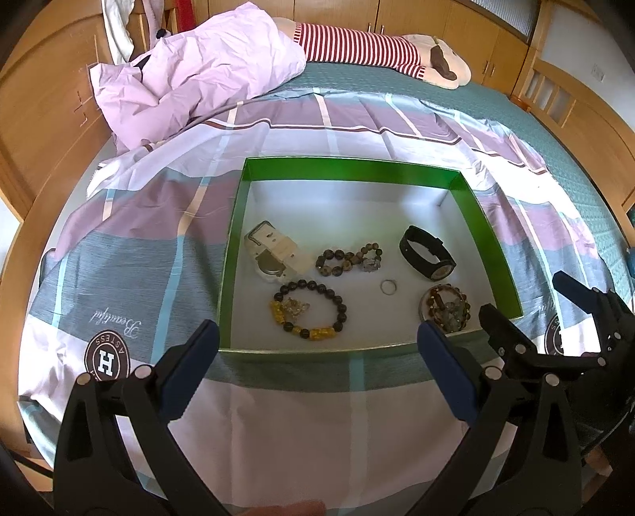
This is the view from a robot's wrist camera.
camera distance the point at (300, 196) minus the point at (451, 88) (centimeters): -40.5
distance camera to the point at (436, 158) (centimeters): 40.7
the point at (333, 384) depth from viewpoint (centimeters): 20.3
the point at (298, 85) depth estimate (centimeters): 56.7
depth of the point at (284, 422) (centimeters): 18.0
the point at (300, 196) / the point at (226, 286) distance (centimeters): 16.4
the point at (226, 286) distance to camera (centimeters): 18.3
